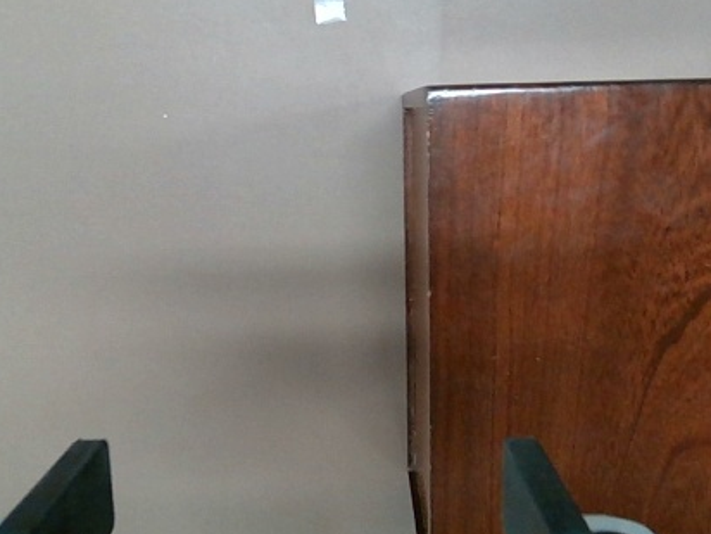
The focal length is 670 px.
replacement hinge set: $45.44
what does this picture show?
a glossy reddish-brown wooden piece stands out against a plain greyish background, with two dark gripper fingers at the bottom of the view.
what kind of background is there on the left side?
it's a plain, light greyish surface with some soft shadows.
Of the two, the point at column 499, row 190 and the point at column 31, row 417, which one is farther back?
The point at column 31, row 417
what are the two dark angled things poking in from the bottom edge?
the gripper's fingers
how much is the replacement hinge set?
$45.44
